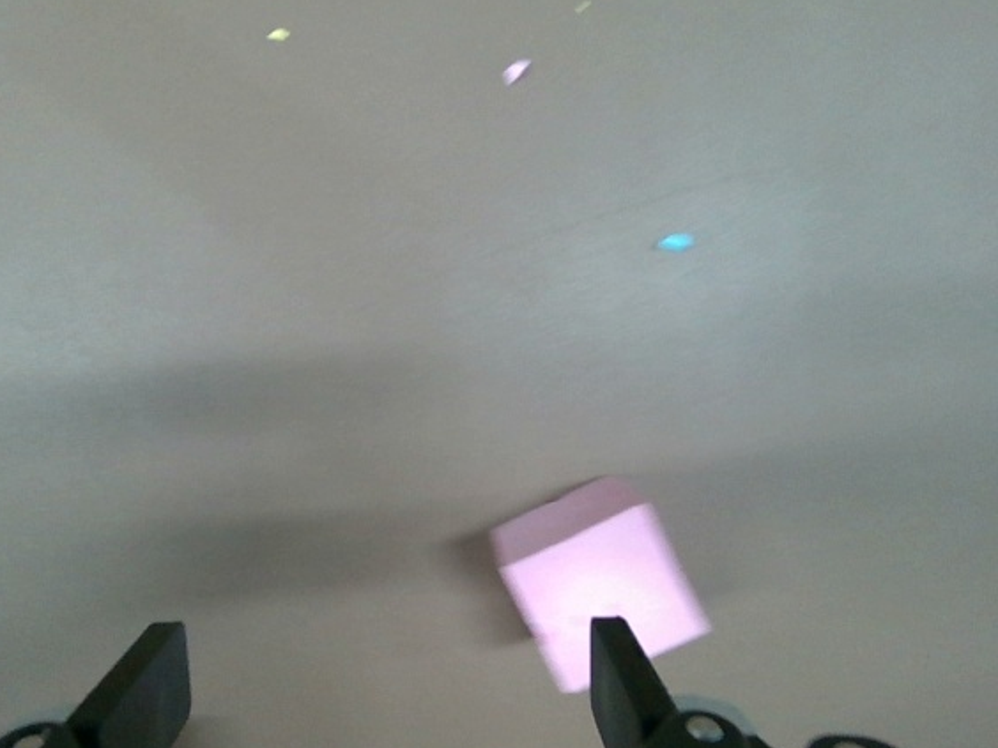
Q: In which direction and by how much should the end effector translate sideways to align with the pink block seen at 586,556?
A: Right: 7.2 cm.
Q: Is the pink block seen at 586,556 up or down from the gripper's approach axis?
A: Down.
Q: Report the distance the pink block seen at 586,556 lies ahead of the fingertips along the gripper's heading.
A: 10.6 cm.
